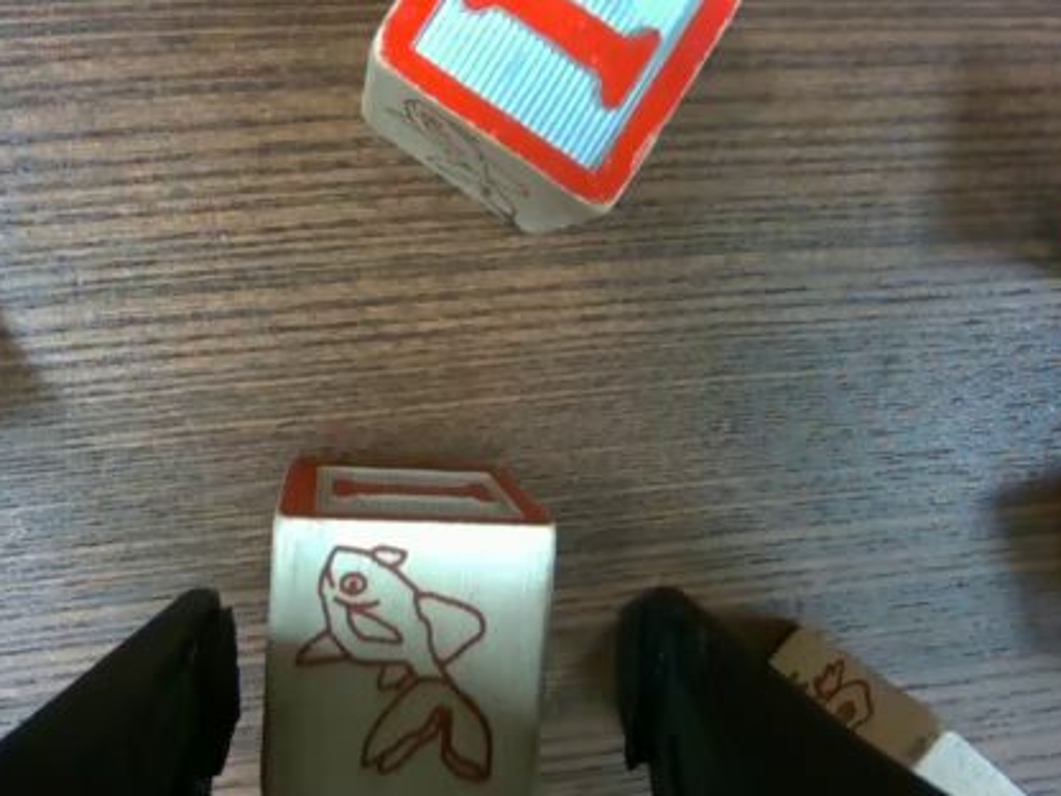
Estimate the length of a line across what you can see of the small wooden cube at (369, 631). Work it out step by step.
Actual size ≈ 2.9 cm
Edges: (271, 626), (544, 640)
Size in pixels = sqrt((544 - 271)^2 + (640 - 626)^2) = 273 px
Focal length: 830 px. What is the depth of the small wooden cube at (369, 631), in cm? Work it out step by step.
Depth = focal length * actual size / size in pixels = 830 * 2.9 / 273 = 8.8 cm
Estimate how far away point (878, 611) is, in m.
0.13
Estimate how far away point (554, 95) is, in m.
0.08
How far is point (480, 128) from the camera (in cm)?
8.3
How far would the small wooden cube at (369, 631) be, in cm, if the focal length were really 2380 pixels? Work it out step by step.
Depth = focal length * actual size / size in pixels = 2380 * 2.9 / 273 = 25.3 cm
